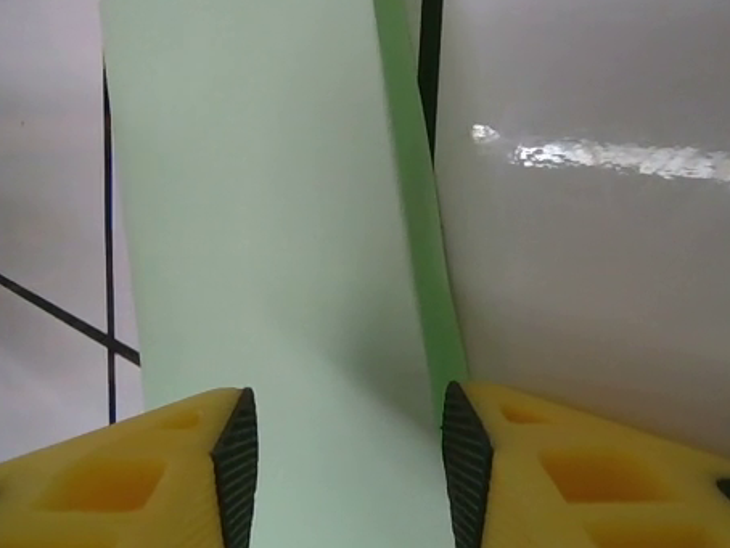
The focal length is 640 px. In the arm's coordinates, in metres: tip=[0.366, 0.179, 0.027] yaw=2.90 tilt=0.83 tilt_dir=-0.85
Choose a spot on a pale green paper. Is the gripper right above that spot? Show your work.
Pale green paper: at (275, 283)
Spot straight below the gripper: (401, 396)
Error right in the image ≈ -0.031 m
Error up in the image ≈ 0.015 m
Image right, in the arm's axes = (cos(yaw), sin(yaw)) = (cos(2.90), sin(2.90)) = (-0.971, 0.239)
Image up, in the arm's axes = (-sin(yaw), cos(yaw)) = (-0.239, -0.971)
Move = error right · image right + error up · image up = -0.031 · (-0.971, 0.239) + 0.015 · (-0.239, -0.971) = (0.027, -0.022) m
Goal = tip + move = (0.366, 0.179) + (0.027, -0.022) = (0.393, 0.157) m
Length of the move = √(0.027² + (-0.022)²) = 0.035 m
Lined up (within 0.02 m)? 0.035 ≥ 0.02, so no
